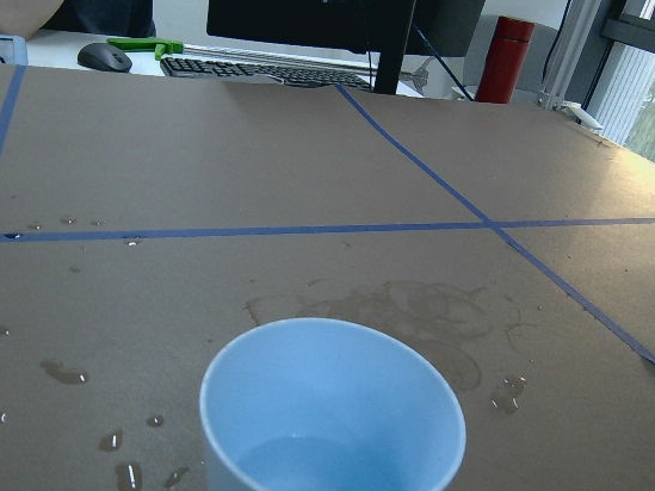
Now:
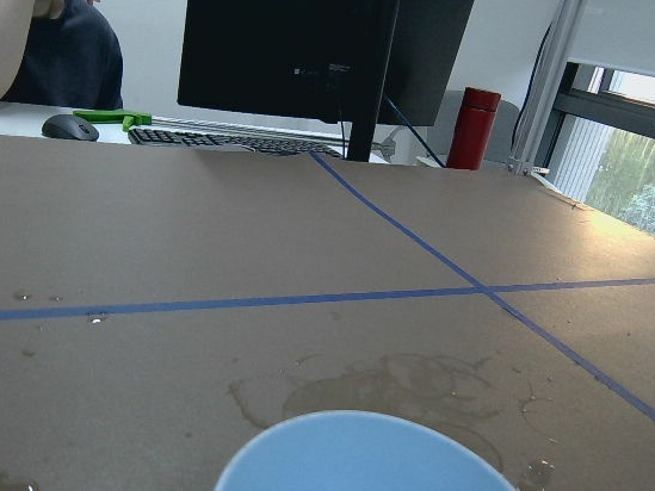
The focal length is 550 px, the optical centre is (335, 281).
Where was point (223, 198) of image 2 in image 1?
[248, 131]
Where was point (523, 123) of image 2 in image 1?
[556, 54]
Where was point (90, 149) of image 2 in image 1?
[122, 81]
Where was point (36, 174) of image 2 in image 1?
[74, 106]
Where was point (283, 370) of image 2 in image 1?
[294, 291]
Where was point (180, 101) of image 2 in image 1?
[209, 31]
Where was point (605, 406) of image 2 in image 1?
[587, 334]
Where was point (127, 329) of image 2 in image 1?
[158, 251]
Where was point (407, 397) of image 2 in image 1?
[403, 318]
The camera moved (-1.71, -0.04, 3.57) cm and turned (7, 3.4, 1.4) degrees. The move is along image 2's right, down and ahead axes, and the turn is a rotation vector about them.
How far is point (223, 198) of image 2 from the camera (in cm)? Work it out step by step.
Match in image 1: (248, 131)
Lens distortion: small
Without the rotation = (248, 131) rotated by (-7, -3.4, -1.4) degrees = (214, 202)
Shift in x = 214 - 223 = -9 px, too small to triangulate
Depth by eye ≈ 55.9 cm
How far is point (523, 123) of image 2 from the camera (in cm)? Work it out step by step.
Match in image 1: (556, 54)
Lens distortion: small
Without the rotation = (556, 54) rotated by (-7, -3.4, -1.4) degrees = (506, 128)
Shift in x = 506 - 523 = -17 px
Pixels from centre = 506 - 335 = 171 px
Depth = (focal length * move right - pixels from centre * move ahead) / shift = (550 * (-1.71) - 171 * 3.57) / (-17) = (-940.5 - 610.47) / (-17) = -1550.97 / (-17) = 91.2 cm
